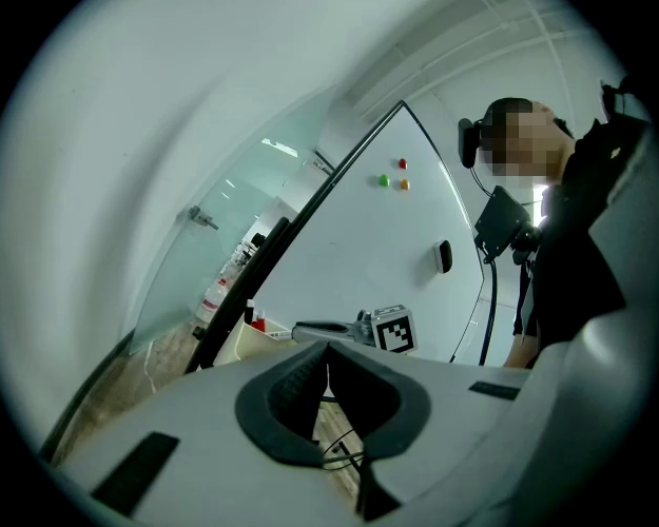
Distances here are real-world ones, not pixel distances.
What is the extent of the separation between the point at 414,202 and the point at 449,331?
65.2 centimetres

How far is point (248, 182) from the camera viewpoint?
38.07 inches

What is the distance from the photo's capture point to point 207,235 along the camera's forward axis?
0.877 m

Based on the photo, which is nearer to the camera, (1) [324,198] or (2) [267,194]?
(1) [324,198]

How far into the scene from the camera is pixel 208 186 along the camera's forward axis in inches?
25.69

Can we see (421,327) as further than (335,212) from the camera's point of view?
Yes

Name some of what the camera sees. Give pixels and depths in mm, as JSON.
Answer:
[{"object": "black eraser", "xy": [444, 257], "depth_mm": 452}]

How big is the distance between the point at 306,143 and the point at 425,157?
1335 millimetres

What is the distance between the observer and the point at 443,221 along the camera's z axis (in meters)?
0.476

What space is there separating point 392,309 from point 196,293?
4.970 feet

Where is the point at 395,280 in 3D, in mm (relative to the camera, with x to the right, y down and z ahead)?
(175, 46, 401)

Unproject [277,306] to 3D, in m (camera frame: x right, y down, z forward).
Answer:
(-0.094, 0.078, 0.276)

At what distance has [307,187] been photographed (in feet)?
5.730

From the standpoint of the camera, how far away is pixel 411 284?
43.2 centimetres

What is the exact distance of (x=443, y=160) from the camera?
0.457 meters

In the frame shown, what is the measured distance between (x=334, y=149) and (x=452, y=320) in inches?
80.26

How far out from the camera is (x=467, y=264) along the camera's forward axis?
0.625 m

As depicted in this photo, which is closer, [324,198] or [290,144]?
[324,198]
